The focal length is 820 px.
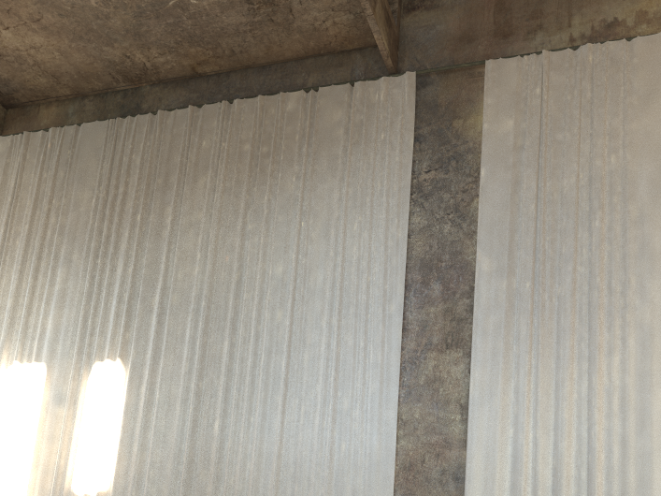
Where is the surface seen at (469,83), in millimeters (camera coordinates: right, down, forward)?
(1959, -2270, 12401)

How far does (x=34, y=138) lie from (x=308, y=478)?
8.06 meters

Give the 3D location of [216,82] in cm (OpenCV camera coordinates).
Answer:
(-187, -263, 1397)

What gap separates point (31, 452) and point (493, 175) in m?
7.81

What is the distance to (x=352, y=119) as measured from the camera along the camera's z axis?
12574mm

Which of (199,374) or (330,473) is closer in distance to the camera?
(330,473)

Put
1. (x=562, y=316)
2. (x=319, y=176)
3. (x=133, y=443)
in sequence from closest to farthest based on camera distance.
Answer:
(x=562, y=316)
(x=133, y=443)
(x=319, y=176)

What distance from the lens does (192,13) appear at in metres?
12.8

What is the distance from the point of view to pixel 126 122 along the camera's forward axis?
46.0 ft

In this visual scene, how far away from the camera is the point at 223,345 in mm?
11686

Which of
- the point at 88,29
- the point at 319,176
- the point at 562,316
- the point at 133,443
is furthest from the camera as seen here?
the point at 88,29

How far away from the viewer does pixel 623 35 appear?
11.9 m

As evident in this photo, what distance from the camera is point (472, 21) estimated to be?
12831 millimetres

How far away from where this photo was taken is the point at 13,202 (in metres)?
14.1

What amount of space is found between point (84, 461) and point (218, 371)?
2451mm

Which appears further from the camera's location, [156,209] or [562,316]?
[156,209]

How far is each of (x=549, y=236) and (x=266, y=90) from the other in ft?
17.1

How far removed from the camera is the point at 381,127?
487 inches

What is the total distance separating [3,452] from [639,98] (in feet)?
33.8

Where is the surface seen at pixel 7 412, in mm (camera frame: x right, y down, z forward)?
(-5044, 2513, 12344)

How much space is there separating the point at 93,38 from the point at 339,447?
7.56 m

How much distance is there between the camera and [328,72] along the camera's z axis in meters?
13.3

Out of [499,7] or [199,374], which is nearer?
[199,374]
